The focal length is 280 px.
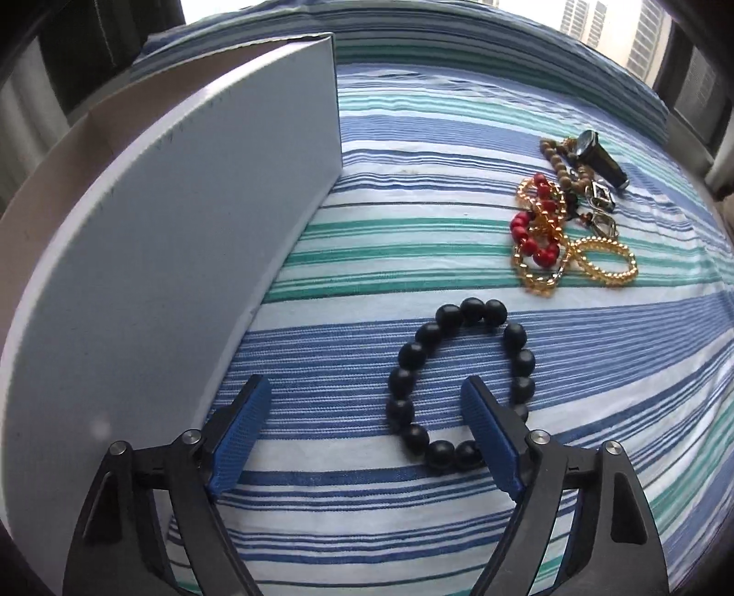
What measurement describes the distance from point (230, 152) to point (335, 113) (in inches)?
3.46

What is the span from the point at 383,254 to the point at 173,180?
11.0cm

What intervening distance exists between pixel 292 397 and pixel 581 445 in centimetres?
14.7

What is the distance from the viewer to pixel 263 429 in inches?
4.35

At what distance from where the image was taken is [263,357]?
4.94 inches

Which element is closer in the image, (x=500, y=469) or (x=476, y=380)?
(x=500, y=469)

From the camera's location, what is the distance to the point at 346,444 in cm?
10.9

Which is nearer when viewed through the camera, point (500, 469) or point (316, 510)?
point (500, 469)

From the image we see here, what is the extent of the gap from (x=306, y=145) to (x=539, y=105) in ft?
1.203

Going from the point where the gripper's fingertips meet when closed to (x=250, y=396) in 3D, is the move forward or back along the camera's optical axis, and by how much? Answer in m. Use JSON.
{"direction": "back", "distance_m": 0.037}

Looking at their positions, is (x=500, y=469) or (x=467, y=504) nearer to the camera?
(x=500, y=469)

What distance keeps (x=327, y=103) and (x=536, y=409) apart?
19.0 cm

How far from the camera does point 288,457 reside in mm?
105

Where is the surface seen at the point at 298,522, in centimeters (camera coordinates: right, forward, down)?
(-2.8, 9.2, 9.3)

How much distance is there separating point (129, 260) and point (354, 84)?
1.084ft

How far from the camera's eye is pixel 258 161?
0.096m

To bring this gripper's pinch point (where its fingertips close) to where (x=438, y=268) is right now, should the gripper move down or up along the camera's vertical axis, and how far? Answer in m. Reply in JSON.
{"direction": "up", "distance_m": 0.053}

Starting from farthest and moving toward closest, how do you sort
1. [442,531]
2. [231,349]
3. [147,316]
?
[231,349] → [442,531] → [147,316]

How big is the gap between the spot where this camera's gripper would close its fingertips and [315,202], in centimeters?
10.4

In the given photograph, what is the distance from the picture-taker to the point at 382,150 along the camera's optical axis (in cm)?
19.4

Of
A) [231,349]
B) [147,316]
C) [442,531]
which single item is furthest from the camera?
[231,349]

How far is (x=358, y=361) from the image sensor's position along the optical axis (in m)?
0.125

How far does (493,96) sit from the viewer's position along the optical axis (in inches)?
10.41

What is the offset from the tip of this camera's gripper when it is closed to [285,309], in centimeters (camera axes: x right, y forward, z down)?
(-3.9, 0.6, -3.2)

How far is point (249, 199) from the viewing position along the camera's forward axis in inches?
3.99

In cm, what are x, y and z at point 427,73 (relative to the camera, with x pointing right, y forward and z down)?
(8.7, 28.9, -31.8)

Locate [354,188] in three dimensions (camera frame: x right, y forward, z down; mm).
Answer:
(-6, 174, -75)
